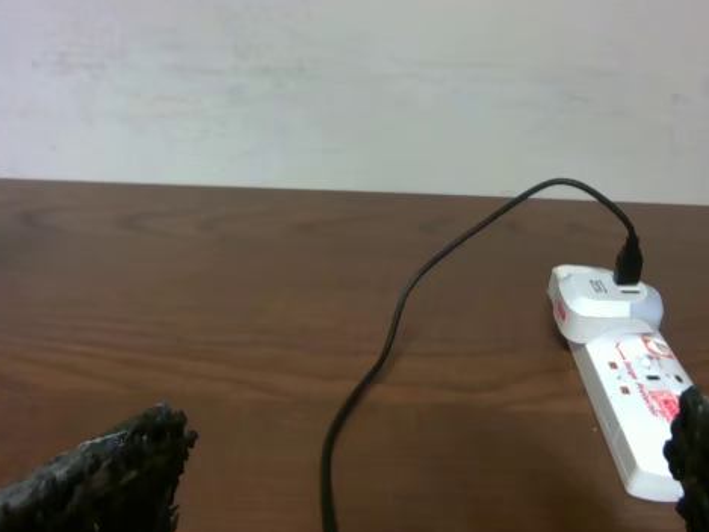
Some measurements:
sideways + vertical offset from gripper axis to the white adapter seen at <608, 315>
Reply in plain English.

Go 12.9cm right and 9.5cm down.

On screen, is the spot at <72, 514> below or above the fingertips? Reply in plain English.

In the image, the spot at <72, 514> is below the fingertips.

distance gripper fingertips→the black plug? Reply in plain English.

My estimate: 28.4cm.

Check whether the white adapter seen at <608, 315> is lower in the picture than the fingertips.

No.

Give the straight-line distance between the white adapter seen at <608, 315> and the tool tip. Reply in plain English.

Around 26.8cm to the white adapter seen at <608, 315>.

